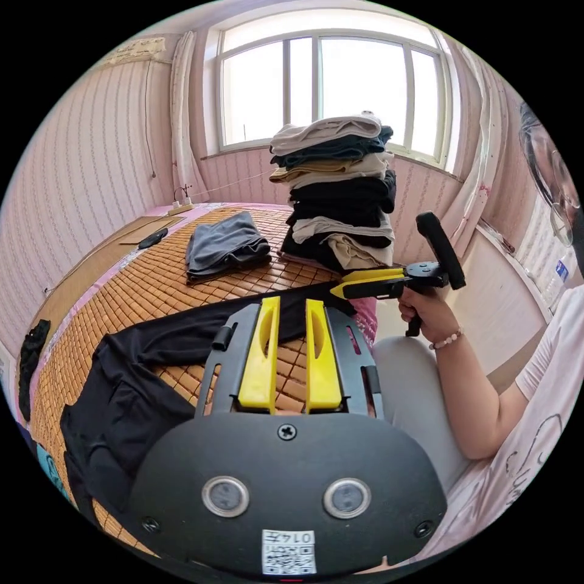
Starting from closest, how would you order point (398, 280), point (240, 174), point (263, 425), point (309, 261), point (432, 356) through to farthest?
point (263, 425) → point (398, 280) → point (432, 356) → point (309, 261) → point (240, 174)

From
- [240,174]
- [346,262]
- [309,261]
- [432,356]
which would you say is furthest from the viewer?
[240,174]

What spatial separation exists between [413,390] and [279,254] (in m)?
0.47

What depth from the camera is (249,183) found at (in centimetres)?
141.9

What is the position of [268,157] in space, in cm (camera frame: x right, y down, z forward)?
(-23.8, -124.1, 120.1)

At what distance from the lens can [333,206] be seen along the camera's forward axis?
0.38 metres

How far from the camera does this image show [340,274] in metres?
0.43

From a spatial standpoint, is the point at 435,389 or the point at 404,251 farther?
the point at 404,251

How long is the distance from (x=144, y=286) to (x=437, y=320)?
0.77 metres

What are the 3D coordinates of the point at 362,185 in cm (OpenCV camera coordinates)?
(14.7, -24.6, 31.0)

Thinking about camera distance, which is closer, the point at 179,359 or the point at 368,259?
the point at 179,359

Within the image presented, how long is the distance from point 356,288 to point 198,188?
2.11m

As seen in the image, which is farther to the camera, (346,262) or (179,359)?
(346,262)

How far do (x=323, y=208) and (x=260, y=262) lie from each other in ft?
0.73

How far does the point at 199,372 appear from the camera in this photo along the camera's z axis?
0.26m

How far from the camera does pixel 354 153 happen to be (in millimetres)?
263

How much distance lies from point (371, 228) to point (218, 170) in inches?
72.55

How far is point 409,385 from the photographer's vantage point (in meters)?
0.25

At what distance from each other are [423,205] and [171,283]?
1.76 meters

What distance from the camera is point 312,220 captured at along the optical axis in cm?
38.8

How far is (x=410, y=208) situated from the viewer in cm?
115.6

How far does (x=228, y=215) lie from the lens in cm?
82.8

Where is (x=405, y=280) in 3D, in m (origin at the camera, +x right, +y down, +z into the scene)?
(0.160, -0.025, 0.219)
